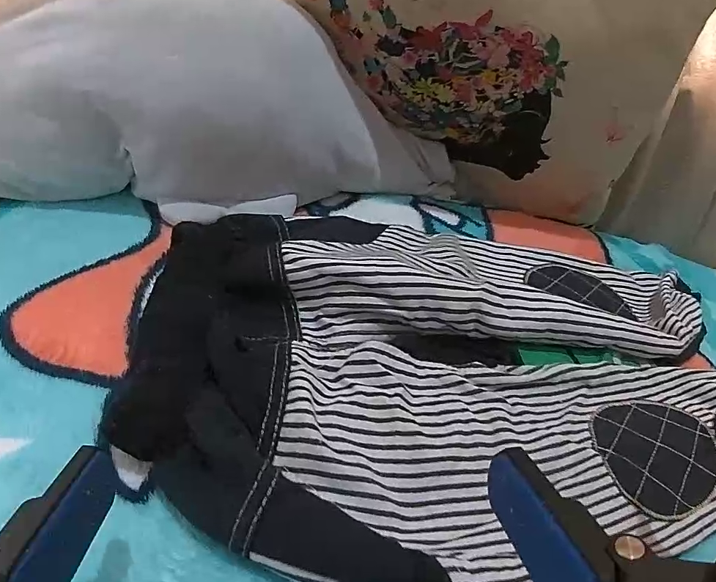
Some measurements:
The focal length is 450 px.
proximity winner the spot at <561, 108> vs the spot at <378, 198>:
spot at <561, 108>
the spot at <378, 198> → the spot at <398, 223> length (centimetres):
3.9
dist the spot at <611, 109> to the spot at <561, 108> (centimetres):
5.0
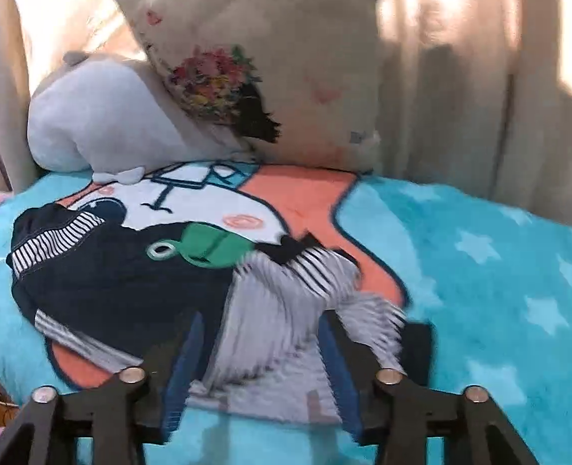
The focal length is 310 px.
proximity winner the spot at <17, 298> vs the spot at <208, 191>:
spot at <17, 298>
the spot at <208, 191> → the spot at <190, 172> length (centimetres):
6.8
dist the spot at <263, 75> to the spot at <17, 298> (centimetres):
35.3
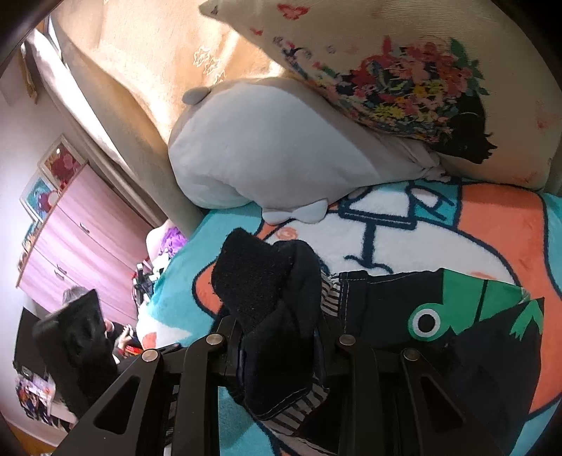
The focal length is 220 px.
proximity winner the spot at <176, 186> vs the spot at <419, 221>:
spot at <419, 221>
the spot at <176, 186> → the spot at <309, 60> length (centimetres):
39.1
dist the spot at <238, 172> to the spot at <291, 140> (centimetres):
8.4
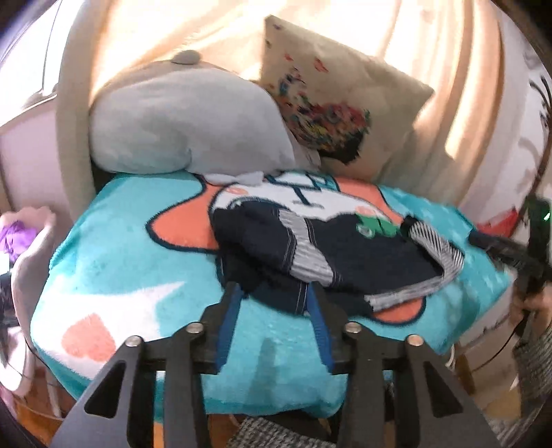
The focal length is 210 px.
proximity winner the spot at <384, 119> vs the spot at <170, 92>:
spot at <170, 92>
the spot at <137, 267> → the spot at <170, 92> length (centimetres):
25.8
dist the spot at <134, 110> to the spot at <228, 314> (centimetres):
33.7
